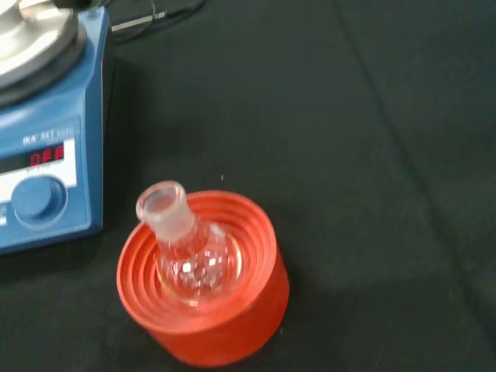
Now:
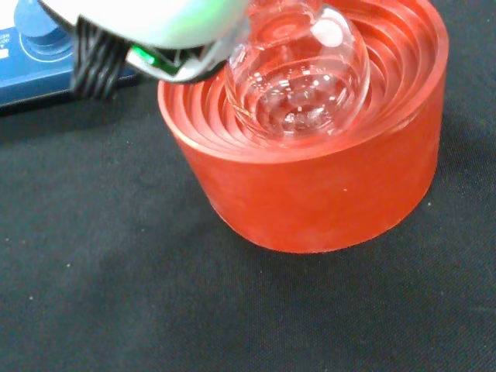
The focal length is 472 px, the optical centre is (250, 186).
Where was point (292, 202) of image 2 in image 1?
[198, 345]
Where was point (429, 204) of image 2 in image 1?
[281, 330]
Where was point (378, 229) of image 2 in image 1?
[252, 349]
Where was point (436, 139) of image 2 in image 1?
[281, 294]
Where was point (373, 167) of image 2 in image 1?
[239, 325]
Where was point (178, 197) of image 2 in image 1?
[132, 327]
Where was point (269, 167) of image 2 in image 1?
[181, 333]
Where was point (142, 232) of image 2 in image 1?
[109, 354]
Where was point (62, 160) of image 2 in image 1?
[50, 299]
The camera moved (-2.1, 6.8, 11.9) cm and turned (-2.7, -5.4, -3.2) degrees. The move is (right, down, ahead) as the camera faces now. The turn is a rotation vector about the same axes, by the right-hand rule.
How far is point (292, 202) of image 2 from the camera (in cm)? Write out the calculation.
In image 1: (198, 345)
Lens distortion: small
With the camera's turn undone = (198, 345) rotated by (2.7, 5.4, 3.2) degrees = (235, 318)
Shift in y = 318 - 202 = 116 px
Pixels from centre = 318 - 186 = 132 px
Depth = (focal length × move down - pixels from centre × move ahead) / shift = (472 × 6.8 - 132 × 11.9) / 116 = (3209.6 - 1570.8) / 116 = 1638.8 / 116 = 14.1 cm
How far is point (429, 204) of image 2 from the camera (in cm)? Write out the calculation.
In image 1: (281, 330)
Lens distortion: small
With the camera's turn undone = (281, 330) rotated by (2.7, 5.4, 3.2) degrees = (318, 310)
Shift in x = 318 - 429 = -111 px
Pixels from centre = 318 - 250 = 68 px
Depth = (focal length × move right - pixels from centre × move ahead) / shift = (472 × (-2.1) - 68 × 11.9) / (-111) = (-991.2 - 809.2) / (-111) = -1800.4 / (-111) = 16.2 cm
